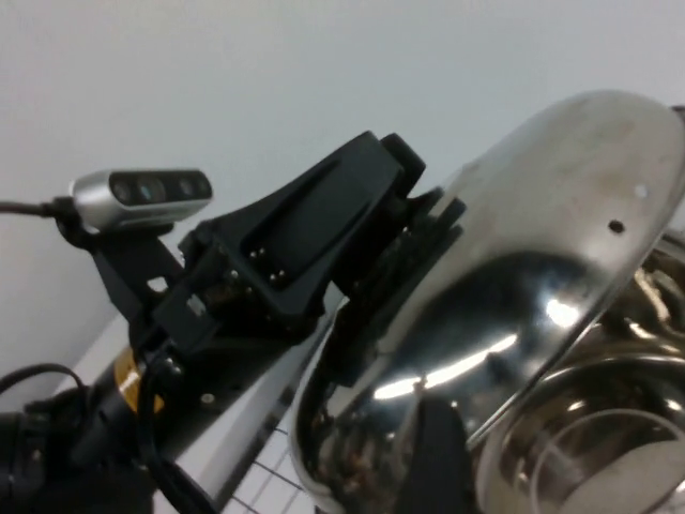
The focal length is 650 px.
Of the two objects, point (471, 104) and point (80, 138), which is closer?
point (471, 104)

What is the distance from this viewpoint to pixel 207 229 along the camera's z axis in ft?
0.79

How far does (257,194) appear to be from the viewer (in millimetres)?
871

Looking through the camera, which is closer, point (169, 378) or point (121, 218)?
point (169, 378)

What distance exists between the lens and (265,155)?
30.47 inches

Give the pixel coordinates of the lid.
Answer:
(535, 247)

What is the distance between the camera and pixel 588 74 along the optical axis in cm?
44.9

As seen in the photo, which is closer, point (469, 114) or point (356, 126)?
point (469, 114)

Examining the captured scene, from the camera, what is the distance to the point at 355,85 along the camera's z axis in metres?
0.58

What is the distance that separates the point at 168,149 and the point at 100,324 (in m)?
0.29

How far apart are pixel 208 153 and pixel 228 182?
5.5 cm

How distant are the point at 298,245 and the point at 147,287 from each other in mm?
94

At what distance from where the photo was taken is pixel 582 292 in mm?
166

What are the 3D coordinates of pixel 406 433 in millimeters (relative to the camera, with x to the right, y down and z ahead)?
(18, 44, 178)

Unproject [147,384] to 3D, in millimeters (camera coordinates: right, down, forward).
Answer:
(-75, 44, 254)

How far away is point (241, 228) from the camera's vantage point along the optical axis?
23.7cm

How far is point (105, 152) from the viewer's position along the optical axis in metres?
0.96

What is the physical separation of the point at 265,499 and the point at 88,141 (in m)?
0.59
